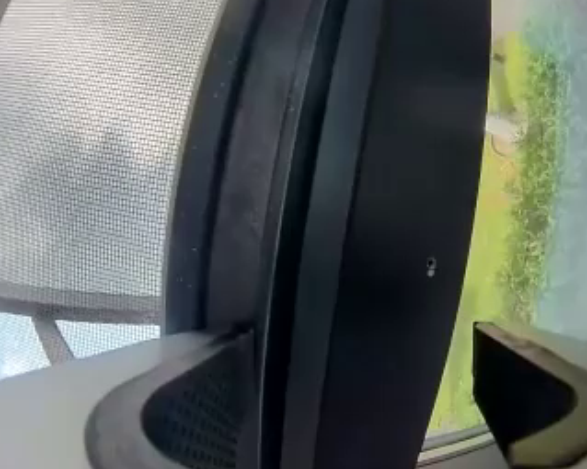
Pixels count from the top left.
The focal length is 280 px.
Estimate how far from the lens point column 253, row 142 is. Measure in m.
I'd say 0.099 meters.
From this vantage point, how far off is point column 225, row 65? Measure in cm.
Looks like 9.3 centimeters.
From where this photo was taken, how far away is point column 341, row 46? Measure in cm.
Looks like 9.1 centimeters.
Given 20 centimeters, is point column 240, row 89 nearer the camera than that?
Yes.
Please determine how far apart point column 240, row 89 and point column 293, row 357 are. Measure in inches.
They're about 4.0 inches apart.
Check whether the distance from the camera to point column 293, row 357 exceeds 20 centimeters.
No.
